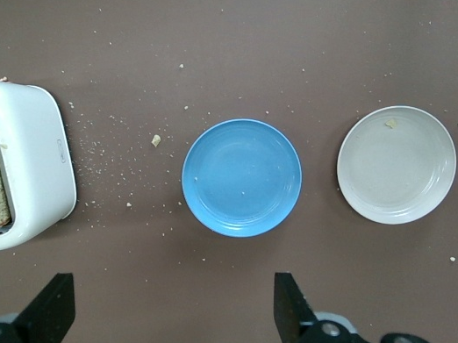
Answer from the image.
To be level with the white toaster located at x=32, y=158, the gripper must still advance 28.5 centimetres.
Distance from the fingertips to the blue plate located at x=242, y=177: 42.3 centimetres.
The side-to-side move that centers the gripper on the white toaster located at x=32, y=158 is 20.7 centimetres to the left.
